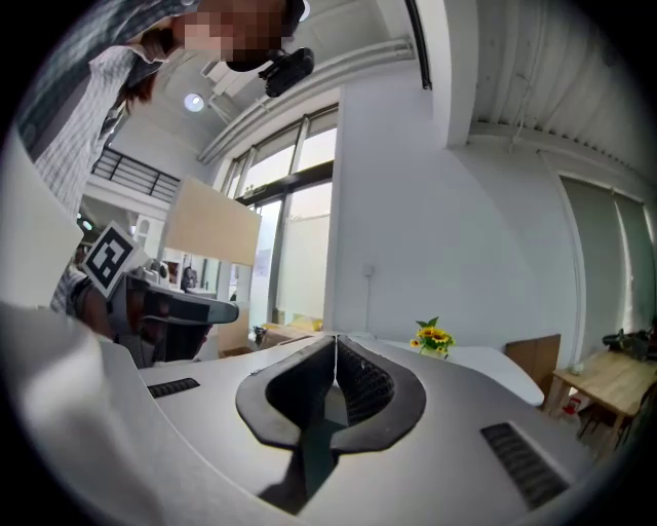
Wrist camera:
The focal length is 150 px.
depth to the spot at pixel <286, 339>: 107 centimeters
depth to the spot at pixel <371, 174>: 134 centimeters
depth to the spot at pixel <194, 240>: 110 centimeters
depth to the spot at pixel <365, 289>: 118 centimeters
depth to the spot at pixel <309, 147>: 230 centimeters
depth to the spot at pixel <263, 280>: 210 centimeters
